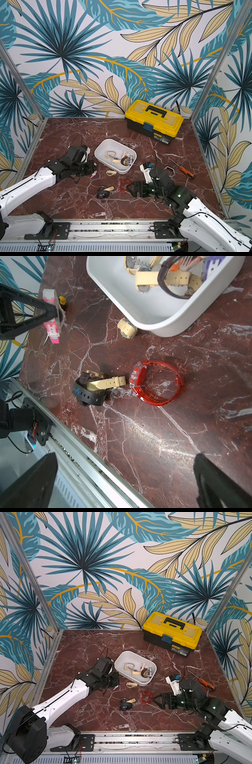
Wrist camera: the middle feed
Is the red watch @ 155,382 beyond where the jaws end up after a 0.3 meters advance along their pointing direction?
no
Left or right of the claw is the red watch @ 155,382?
right
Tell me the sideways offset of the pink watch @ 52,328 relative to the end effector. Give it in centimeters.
11.2 centimeters left
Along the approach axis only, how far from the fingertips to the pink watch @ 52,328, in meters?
about 0.171 meters
